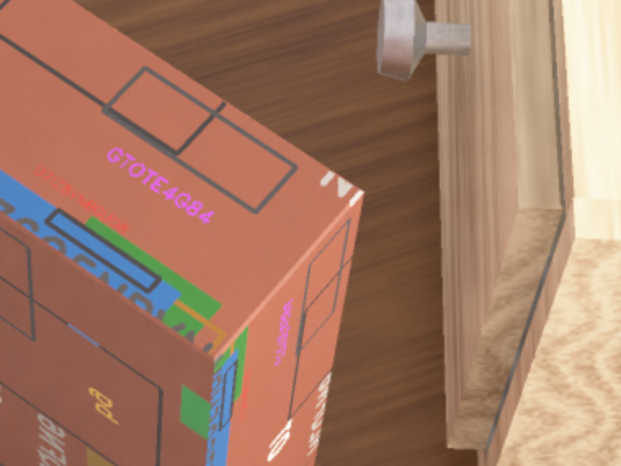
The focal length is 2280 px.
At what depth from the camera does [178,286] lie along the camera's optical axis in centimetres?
53.1

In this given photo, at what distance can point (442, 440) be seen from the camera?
0.750m

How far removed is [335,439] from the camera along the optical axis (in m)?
0.747

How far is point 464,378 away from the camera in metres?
0.698

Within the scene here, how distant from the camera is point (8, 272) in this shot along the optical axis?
559 millimetres

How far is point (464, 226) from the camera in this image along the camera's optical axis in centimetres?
71.5

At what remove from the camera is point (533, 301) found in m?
0.655

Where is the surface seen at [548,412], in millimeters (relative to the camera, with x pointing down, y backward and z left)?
(53, -671, -70)

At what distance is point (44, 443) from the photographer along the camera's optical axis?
630 millimetres

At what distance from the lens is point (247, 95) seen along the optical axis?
815 millimetres
